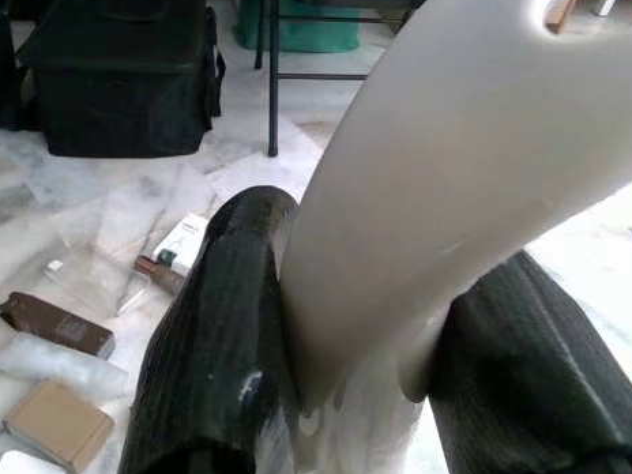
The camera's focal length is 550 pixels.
| range to pixel [115, 365] (centimeters) | 87 |
| estimated depth of pixel [52, 263] (centimeters) | 99 |
| depth of pixel [81, 254] (centimeters) | 102 |
| how much farther pixel [61, 380] is than pixel [379, 431] (centimeters) | 75 |
| more distant: pixel [372, 436] or pixel [209, 59] | pixel [209, 59] |
| estimated 3D distance, pixel [81, 254] to pixel [61, 380] (centimeters) | 27 |
